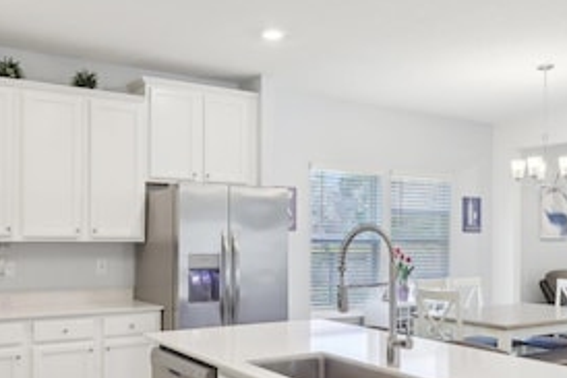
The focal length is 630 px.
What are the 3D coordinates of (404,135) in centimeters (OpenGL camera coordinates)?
(124, 54, -660)

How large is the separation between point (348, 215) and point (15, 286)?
3118 millimetres

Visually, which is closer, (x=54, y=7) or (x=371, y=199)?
(x=54, y=7)

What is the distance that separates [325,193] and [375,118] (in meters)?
1.00

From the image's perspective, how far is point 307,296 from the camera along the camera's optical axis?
567cm

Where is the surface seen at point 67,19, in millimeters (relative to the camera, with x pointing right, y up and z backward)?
(-1330, 1029, -3871)

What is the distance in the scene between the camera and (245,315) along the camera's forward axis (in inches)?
175

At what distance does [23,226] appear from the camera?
4054mm

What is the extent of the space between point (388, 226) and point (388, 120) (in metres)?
1.07

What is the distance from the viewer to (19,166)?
4061 mm

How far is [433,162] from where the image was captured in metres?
6.81

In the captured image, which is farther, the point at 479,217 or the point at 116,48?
the point at 479,217

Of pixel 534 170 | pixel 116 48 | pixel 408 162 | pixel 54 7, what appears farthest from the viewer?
pixel 408 162

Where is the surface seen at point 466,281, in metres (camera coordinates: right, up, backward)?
(1.64, -0.85, -5.70)

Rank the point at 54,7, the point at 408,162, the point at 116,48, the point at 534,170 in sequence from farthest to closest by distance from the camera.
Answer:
the point at 408,162, the point at 534,170, the point at 116,48, the point at 54,7

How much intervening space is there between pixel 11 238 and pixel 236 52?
6.63 ft

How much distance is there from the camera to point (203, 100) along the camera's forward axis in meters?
4.85

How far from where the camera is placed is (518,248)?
711 centimetres

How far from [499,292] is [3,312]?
17.6ft

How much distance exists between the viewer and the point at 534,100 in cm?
607

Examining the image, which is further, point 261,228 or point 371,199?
point 371,199

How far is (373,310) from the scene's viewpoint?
606 centimetres

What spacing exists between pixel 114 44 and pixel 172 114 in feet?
2.14
